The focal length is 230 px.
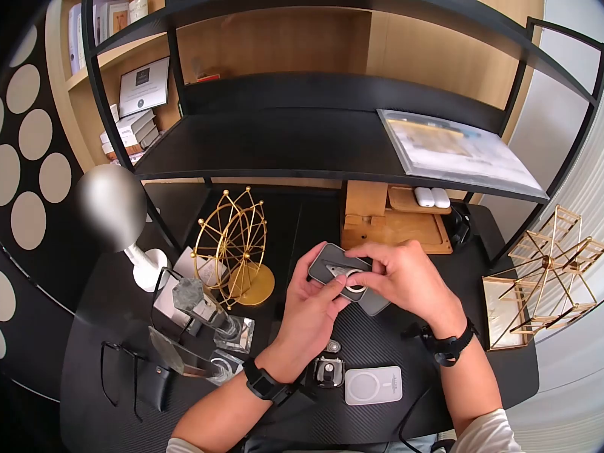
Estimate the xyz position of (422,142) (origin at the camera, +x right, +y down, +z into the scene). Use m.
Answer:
(0.197, -0.141, 0.327)

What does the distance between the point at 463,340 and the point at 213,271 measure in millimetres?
463

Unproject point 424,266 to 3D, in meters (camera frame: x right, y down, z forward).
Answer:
(0.141, 0.047, 0.238)

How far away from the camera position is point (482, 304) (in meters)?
0.372

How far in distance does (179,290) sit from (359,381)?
0.302 meters

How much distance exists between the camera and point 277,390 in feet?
0.790

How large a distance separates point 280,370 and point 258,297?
19.8cm

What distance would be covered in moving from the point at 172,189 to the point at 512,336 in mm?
1324

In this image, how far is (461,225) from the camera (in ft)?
1.614

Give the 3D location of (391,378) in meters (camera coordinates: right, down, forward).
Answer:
(0.143, 0.255, 0.302)

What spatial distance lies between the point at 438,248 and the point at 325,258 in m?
0.322

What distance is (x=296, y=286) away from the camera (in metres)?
0.313

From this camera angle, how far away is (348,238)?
1.671 feet

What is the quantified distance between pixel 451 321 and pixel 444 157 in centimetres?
23.5

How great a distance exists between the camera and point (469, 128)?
15.04 inches

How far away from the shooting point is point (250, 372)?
0.253 m

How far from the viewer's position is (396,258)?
0.800 ft

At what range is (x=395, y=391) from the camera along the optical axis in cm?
28.7
